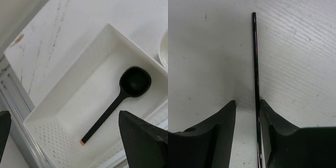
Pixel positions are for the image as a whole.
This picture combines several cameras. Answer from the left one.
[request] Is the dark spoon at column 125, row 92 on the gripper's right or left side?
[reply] Right
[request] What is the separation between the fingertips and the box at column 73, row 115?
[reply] Approx. 21.4 cm
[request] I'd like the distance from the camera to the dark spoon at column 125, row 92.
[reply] Approx. 29.4 cm
